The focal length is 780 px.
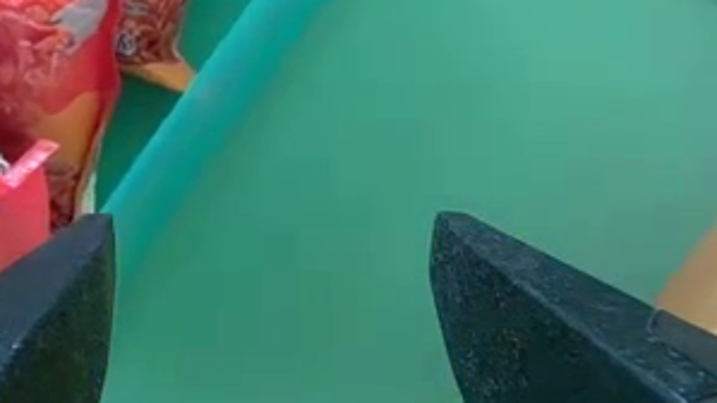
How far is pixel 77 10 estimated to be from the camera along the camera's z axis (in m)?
0.178

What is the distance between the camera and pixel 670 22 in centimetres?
24.6

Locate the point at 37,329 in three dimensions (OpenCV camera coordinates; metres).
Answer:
(-0.030, 0.012, 0.070)

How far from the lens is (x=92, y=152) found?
0.662 ft

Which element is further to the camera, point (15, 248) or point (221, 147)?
point (221, 147)

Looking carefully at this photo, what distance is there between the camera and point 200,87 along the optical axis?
0.171m

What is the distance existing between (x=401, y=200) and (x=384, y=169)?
0.034 feet

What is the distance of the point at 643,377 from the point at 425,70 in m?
0.181

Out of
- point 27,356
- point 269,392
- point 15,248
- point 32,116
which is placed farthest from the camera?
point 269,392

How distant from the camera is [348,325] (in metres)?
0.230

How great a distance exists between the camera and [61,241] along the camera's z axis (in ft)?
0.303

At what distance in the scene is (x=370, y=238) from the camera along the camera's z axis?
0.234 m

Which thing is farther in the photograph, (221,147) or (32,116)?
(221,147)

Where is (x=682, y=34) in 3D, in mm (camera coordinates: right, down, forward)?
(94, -50, 246)

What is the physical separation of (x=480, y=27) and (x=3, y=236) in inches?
6.32

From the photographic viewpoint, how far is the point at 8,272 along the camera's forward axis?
81 millimetres

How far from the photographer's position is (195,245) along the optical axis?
0.761 ft

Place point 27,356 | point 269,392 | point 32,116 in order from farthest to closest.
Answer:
point 269,392, point 32,116, point 27,356

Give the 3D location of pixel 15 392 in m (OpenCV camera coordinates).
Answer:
(-0.030, 0.017, 0.065)

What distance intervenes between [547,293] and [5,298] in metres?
0.055

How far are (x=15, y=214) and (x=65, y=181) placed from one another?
0.204 feet

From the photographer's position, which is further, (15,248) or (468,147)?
(468,147)

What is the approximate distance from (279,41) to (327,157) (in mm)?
39
